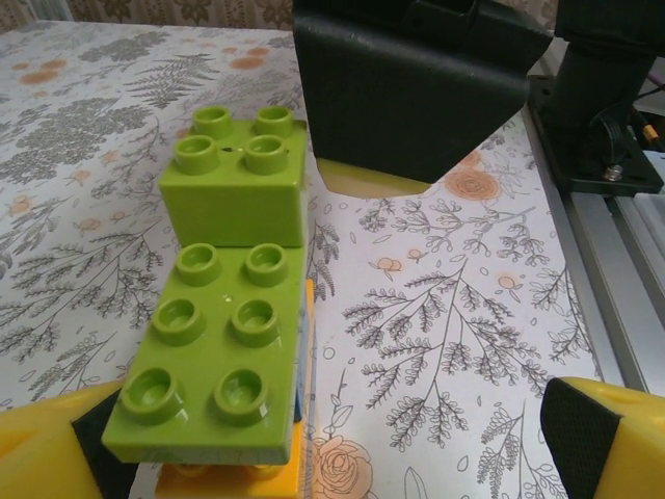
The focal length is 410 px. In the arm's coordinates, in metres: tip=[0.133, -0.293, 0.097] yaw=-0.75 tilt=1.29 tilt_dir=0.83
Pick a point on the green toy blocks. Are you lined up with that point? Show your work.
Green toy blocks: at (223, 355)
Where the gripper would land if it went straight down: below the picture
Error right in the picture ≈ -0.023 m
Error up in the picture ≈ -0.003 m
Picture right, in the arm's axes = (cos(yaw), sin(yaw)) = (cos(-0.75), sin(-0.75)) = (0.732, -0.682)
Picture up, in the arm's axes = (-sin(yaw), cos(yaw)) = (0.682, 0.732)
Move = error right · picture right + error up · picture up = -0.023 · (0.732, -0.682) + (-0.003) · (0.682, 0.732) = (-0.019, 0.013) m
Target = tip + move = (0.133, -0.293) + (-0.019, 0.013) = (0.114, -0.280) m
Distance to move = √((-0.019)² + 0.013²) = 0.023 m
Lined up (within 0.02 m)? 0.023 ≥ 0.02, so no
